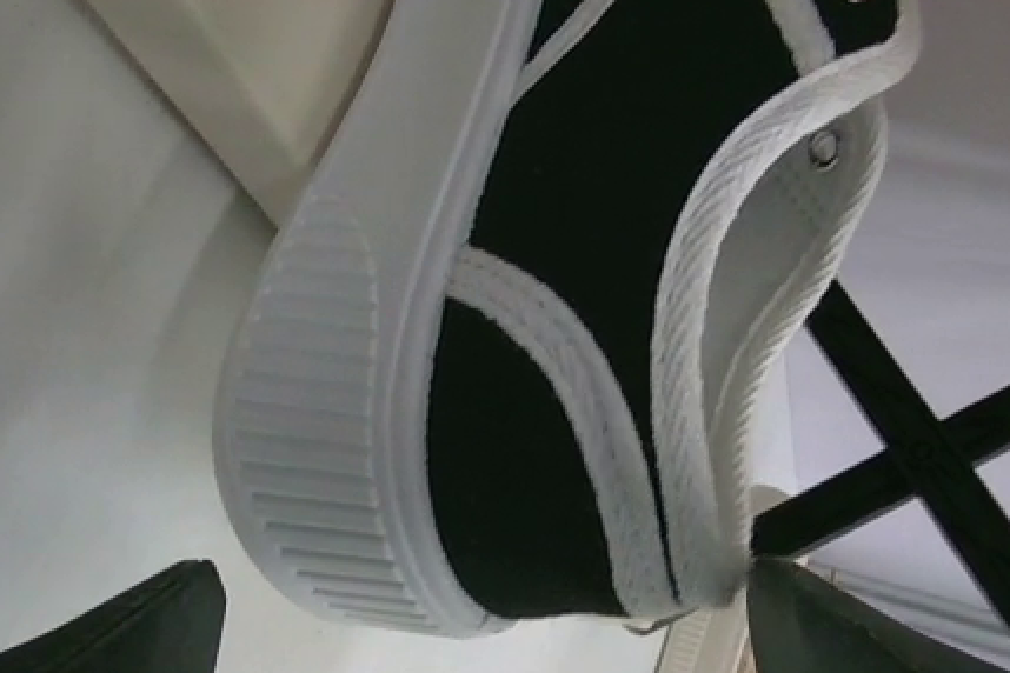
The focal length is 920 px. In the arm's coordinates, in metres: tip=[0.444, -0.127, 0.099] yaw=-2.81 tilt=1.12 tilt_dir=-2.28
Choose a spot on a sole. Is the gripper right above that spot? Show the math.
Sole: pixel (323, 481)
Going straight down, the gripper lands at: (479, 578)
Offset right in the picture ≈ -0.009 m
Offset up in the picture ≈ 0.016 m
Picture right, in the arm's axes = (cos(yaw), sin(yaw)) = (cos(-2.81), sin(-2.81)) = (-0.946, -0.326)
Picture up, in the arm's axes = (-sin(yaw), cos(yaw)) = (0.326, -0.946)
Move = offset right × picture right + offset up × picture up = -0.009 × (-0.946, -0.326) + 0.016 × (0.326, -0.946) = (0.014, -0.012) m
Target = tip + move = (0.444, -0.127) + (0.014, -0.012) = (0.458, -0.139) m
Distance to move = √(0.014² + (-0.012)²) = 0.018 m
Lined up (within 0.02 m)? 0.018 < 0.02, so yes
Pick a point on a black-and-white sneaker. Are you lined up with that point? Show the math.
Black-and-white sneaker: pixel (580, 210)
Going straight down, the gripper lands at: (479, 578)
Offset right in the picture ≈ 0.016 m
Offset up in the picture ≈ 0.057 m
Picture right, in the arm's axes = (cos(yaw), sin(yaw)) = (cos(-2.81), sin(-2.81)) = (-0.946, -0.326)
Picture up, in the arm's axes = (-sin(yaw), cos(yaw)) = (0.326, -0.946)
Move = offset right × picture right + offset up × picture up = 0.016 × (-0.946, -0.326) + 0.057 × (0.326, -0.946) = (0.003, -0.059) m
Target = tip + move = (0.444, -0.127) + (0.003, -0.059) = (0.447, -0.186) m
Distance to move = √(0.003² + (-0.059)²) = 0.059 m
Lined up (within 0.02 m)? 0.059 ≥ 0.02, so no
